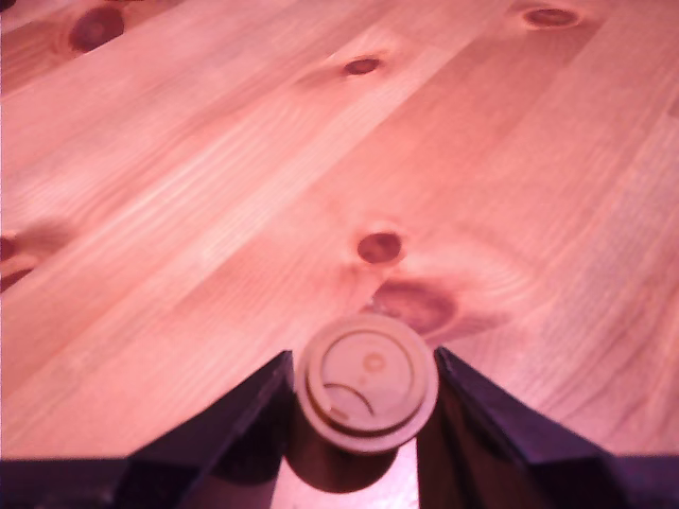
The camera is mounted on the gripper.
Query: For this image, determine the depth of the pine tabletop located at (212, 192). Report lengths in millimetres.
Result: Estimated at 181 millimetres.
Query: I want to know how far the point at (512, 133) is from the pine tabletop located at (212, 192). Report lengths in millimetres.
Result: My estimate is 125 millimetres.
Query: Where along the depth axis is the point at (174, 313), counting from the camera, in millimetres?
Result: That's 151 millimetres.
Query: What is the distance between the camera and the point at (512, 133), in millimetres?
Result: Depth: 202 millimetres.
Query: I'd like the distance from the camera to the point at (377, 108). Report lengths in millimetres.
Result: It's 211 millimetres away.
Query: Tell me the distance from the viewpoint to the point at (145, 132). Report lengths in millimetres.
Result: The camera is 201 millimetres from the point at (145, 132).
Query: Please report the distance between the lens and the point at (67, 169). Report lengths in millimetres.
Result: The point at (67, 169) sits about 188 millimetres away.
